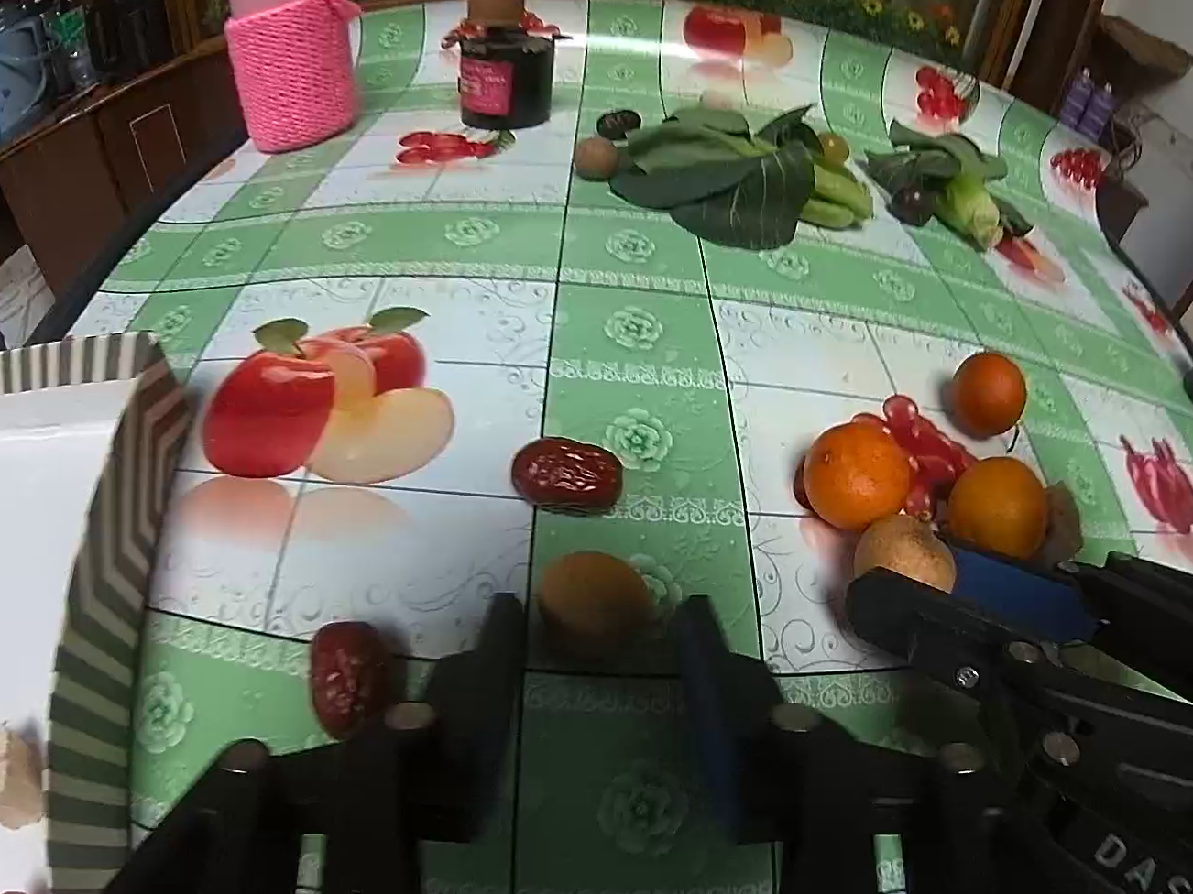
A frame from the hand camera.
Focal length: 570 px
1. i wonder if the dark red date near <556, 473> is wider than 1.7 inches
No
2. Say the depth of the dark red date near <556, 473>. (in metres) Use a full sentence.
In this image, the depth of the dark red date near <556, 473> is roughly 0.140 metres.
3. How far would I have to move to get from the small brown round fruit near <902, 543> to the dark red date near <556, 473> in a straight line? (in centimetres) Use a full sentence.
The distance from the small brown round fruit near <902, 543> to the dark red date near <556, 473> is 8.8 centimetres.
